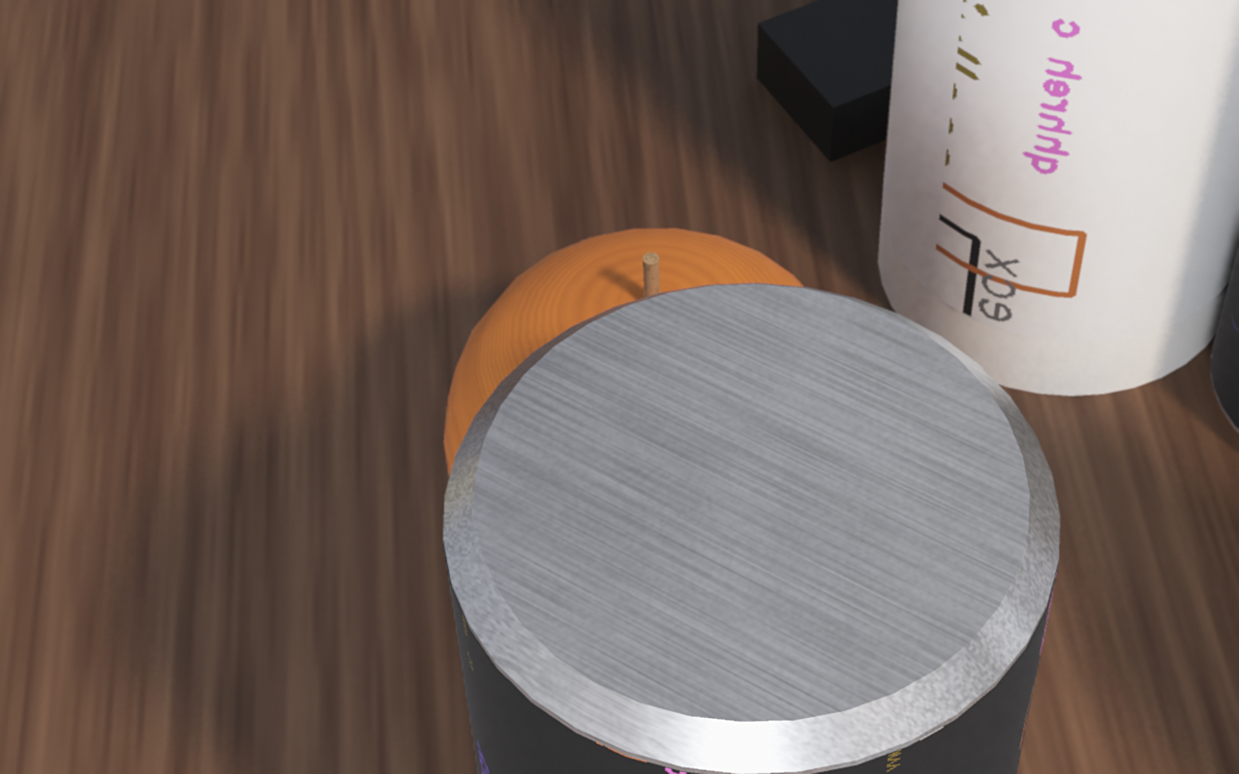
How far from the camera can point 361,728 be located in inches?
14.73

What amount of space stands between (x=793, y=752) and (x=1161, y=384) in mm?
196

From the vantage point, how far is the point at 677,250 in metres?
0.357

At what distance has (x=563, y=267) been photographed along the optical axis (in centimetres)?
35.9

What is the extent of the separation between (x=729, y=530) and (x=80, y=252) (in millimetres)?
228

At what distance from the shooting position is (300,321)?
1.428ft

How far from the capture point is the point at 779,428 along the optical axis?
271mm

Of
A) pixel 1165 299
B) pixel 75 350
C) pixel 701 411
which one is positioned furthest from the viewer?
pixel 75 350

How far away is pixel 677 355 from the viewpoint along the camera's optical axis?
28.0 cm

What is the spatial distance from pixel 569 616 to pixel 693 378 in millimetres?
38

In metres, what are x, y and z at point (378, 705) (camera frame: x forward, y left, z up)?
(0.377, 0.041, -0.054)

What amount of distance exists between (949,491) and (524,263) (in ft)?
0.630

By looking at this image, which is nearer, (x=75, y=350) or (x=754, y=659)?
(x=754, y=659)

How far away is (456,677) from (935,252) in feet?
0.381

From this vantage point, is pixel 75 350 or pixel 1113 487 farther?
pixel 75 350

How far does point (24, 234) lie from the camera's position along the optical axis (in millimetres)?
453

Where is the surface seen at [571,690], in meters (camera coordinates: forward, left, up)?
(0.250, 0.005, -0.034)

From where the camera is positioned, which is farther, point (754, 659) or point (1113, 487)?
point (1113, 487)

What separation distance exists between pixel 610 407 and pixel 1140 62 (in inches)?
5.05

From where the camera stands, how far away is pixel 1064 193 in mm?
378

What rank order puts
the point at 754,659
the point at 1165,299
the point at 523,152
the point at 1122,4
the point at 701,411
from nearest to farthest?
1. the point at 754,659
2. the point at 701,411
3. the point at 1122,4
4. the point at 1165,299
5. the point at 523,152

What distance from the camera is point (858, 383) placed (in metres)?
0.276

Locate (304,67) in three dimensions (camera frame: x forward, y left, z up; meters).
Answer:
(0.484, 0.068, 0.069)
